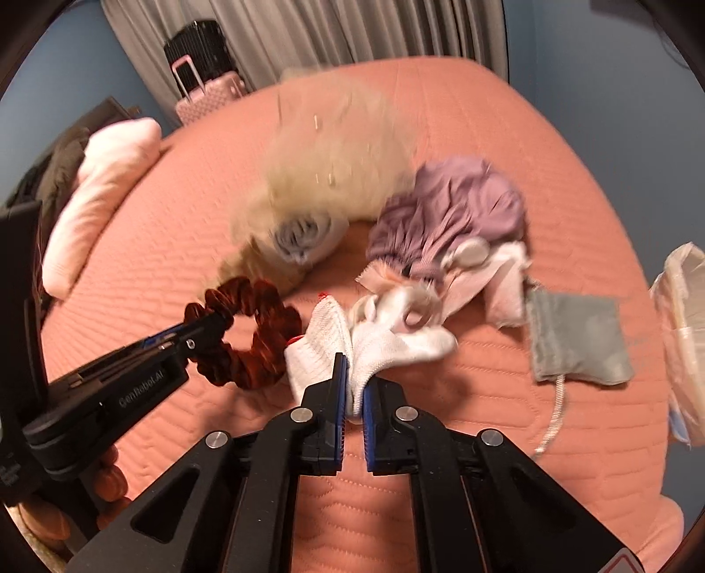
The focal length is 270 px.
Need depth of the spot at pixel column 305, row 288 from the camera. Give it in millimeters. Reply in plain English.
Relative to the camera, the spot at pixel column 305, row 288 sits at a depth of 228 mm.
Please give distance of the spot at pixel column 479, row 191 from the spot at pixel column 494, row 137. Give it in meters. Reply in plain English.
As the crow flies, the spot at pixel column 479, row 191 to the spot at pixel column 494, row 137 is 0.22 m.
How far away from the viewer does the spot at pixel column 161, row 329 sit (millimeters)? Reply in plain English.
Measured from the camera, the spot at pixel column 161, row 329 is 252 mm away.
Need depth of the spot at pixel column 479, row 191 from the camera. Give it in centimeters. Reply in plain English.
Seen from the camera, the spot at pixel column 479, row 191 lies at a depth of 18 cm.
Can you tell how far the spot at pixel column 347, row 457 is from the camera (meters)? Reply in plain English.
From the lens, the spot at pixel column 347, row 457 is about 0.15 m away.
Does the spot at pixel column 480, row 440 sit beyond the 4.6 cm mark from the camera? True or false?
True.
